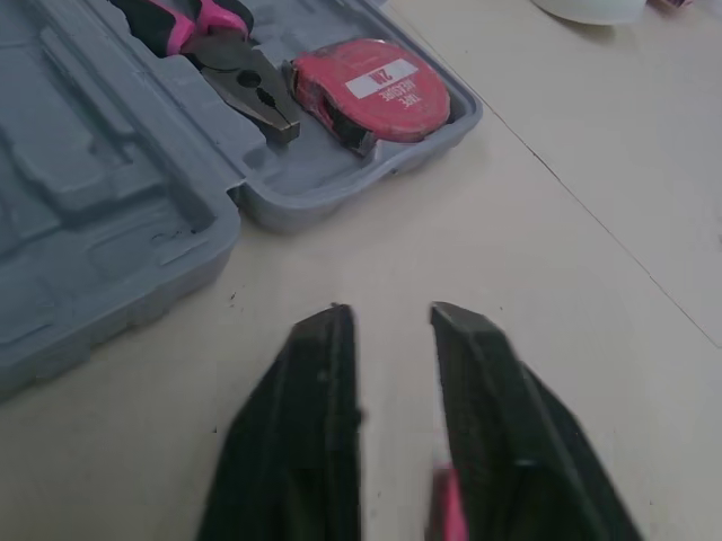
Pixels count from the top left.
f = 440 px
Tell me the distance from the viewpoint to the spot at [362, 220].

~178 mm

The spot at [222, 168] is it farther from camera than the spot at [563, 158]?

no

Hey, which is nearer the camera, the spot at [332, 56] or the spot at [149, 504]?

the spot at [149, 504]

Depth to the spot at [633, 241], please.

~227 mm

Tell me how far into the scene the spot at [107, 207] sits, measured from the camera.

~135 mm

